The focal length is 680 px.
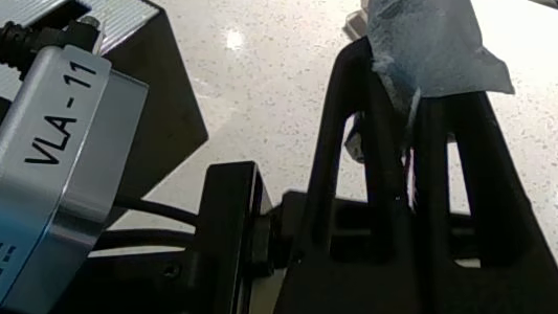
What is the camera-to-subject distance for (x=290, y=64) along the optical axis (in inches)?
26.94

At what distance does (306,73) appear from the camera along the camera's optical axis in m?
0.673

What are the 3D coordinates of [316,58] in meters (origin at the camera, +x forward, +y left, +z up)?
(0.685, -0.039, 0.102)

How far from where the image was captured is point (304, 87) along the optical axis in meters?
0.663

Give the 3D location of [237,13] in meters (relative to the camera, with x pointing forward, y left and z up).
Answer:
(0.748, 0.046, 0.162)

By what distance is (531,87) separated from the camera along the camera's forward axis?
60.9 cm

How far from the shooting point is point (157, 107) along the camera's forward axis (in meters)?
0.567

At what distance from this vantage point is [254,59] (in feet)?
2.287

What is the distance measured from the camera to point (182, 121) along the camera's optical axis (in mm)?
599

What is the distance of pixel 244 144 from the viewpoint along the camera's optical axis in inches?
24.76

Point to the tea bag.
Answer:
(430, 17)
